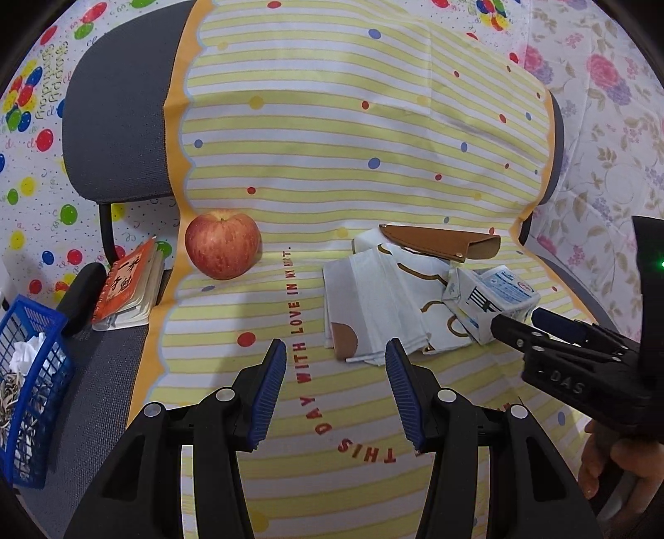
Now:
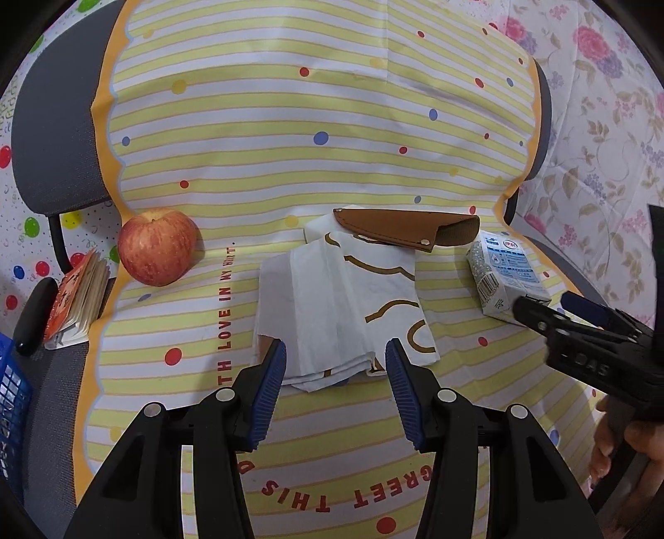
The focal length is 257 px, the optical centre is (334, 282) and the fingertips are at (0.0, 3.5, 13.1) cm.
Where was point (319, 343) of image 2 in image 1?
[385, 328]
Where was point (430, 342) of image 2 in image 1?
[464, 330]
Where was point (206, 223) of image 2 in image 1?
[267, 227]
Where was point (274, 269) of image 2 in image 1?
[337, 270]
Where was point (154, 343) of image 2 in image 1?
[225, 327]
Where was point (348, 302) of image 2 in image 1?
[407, 297]
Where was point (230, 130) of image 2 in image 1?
[299, 149]
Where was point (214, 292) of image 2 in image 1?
[281, 287]
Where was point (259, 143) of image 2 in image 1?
[323, 163]
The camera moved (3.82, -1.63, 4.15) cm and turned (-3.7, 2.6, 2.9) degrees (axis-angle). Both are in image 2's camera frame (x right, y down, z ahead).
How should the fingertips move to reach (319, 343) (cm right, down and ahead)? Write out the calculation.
Same point in image 1: (385, 328)
Lens distortion: small
Without the rotation = (385, 328) rotated by (3.7, -2.6, -2.9) degrees = (374, 308)
Disparity in x = 374 - 319 = 55 px
Pixels from centre = 374 - 334 = 40 px
Depth = (focal length × move right - pixels from centre × move ahead) / disparity = (257 × 3.82 - 40 × 4.15) / 55 = (981.74 - 166) / 55 = 815.74 / 55 = 14.8 cm
Right of the camera = (x - centre x) × depth / focal length = (319 - 334) × 14.8 / 257 = -0.9 cm
Down from the camera = (y - centre y) × depth / focal length = (343 - 282) × 14.8 / 257 = 3.5 cm
Offset = (right, down, depth) - fingertips = (-0.9, 3.5, 14.8) - (0.0, 3.5, 13.1) = (-0.9, 0.0, 1.7) cm
Between the fingers? no
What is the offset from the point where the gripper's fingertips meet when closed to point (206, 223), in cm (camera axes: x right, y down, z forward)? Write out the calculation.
Same point in image 1: (267, 227)
Lens distortion: too large to triangulate
Depth by eye ≈ 23.5 cm
Right of the camera ≈ -13.2 cm
Down from the camera ≈ -6.1 cm
Offset = (right, down, depth) - fingertips = (-13.2, -6.1, 23.5) - (0.0, 3.5, 13.1) = (-13.2, -9.6, 10.4) cm
Between the fingers? no
